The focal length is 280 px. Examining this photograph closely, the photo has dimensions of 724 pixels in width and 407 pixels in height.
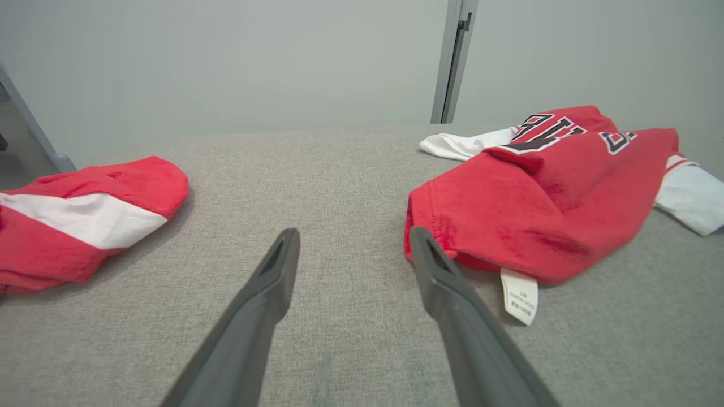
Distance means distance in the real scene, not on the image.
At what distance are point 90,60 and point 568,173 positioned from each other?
864 mm

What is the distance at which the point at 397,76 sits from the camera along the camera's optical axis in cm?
65.2

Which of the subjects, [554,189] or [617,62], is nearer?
[554,189]

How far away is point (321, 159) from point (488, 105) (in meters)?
0.601

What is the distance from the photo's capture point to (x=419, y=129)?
0.402m

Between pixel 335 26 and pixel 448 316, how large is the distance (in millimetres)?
666

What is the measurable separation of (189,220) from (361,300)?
6.63 inches

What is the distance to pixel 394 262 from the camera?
0.654 ft

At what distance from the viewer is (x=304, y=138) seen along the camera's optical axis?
39.0cm

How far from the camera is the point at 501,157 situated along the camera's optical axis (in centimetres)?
21.6

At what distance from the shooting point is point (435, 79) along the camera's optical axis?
66.6 cm

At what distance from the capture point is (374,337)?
0.160 m

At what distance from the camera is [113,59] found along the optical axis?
0.557m

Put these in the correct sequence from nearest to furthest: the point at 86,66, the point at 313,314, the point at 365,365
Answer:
the point at 365,365 < the point at 313,314 < the point at 86,66

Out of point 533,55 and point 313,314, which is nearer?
point 313,314

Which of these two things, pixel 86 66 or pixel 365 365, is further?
pixel 86 66

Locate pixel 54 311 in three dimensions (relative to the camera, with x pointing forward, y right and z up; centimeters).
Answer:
(17.1, -20.3, -6.2)

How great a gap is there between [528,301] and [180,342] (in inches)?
8.20

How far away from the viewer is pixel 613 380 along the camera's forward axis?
0.143 metres

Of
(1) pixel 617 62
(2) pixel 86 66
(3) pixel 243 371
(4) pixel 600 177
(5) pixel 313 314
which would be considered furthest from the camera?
(1) pixel 617 62

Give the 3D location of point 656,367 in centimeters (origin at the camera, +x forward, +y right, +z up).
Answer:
(14.6, 16.8, -8.6)

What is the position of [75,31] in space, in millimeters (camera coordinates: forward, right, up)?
(514, -579, 379)

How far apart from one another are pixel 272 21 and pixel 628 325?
2.321ft
